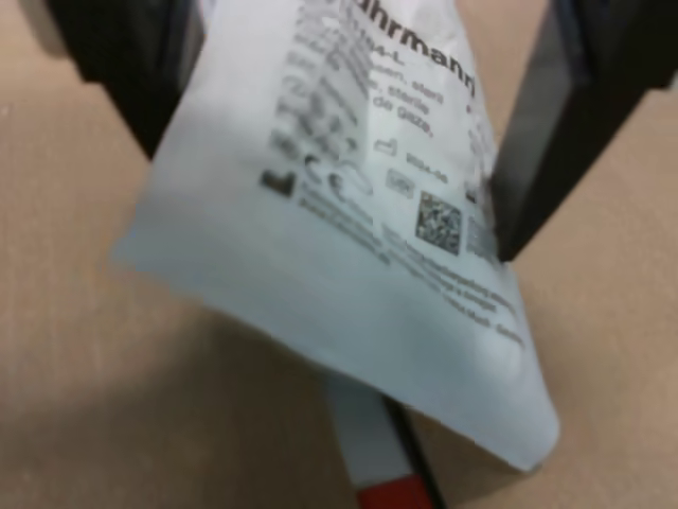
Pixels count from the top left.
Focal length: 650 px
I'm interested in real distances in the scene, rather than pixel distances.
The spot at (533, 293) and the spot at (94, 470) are 8.6 centimeters apart.
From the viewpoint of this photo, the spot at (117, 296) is 11.7 centimeters away.
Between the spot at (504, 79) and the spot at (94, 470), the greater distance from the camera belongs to the spot at (504, 79).
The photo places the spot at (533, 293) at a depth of 13.1 centimeters.
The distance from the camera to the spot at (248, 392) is 10.8 centimeters.
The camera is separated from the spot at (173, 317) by 11.6 centimeters.
